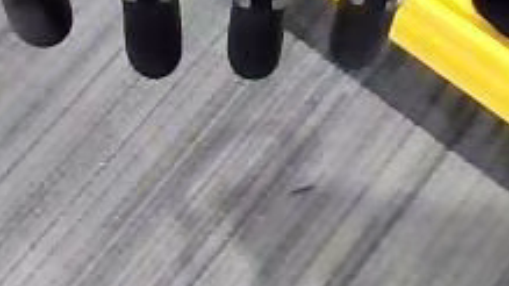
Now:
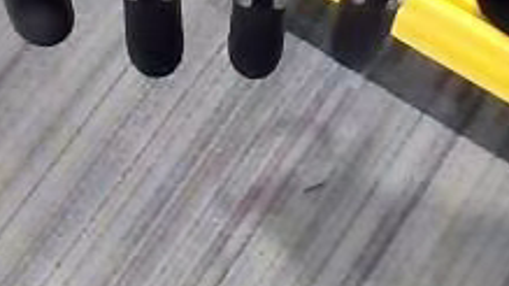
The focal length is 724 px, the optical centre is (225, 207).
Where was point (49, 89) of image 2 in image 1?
[38, 65]
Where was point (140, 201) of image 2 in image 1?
[123, 188]
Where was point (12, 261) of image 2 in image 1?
out of view
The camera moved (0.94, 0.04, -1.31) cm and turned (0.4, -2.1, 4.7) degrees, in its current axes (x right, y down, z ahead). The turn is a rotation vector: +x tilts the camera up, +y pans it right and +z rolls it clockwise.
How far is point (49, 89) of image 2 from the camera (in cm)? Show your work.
Same point in image 1: (38, 65)
Lens distortion: small
Without the rotation = (38, 65) rotated by (-0.4, 2.1, -4.7) degrees = (56, 86)
Disparity in x = 56 - 49 = 7 px, too small to triangulate
Depth ~ 64.9 cm
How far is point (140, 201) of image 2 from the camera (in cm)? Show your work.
Same point in image 1: (123, 188)
Lens distortion: small
Without the rotation = (123, 188) rotated by (-0.4, 2.1, -4.7) degrees = (149, 200)
Disparity in x = 149 - 140 = 9 px, too small to triangulate
Depth ~ 62.2 cm
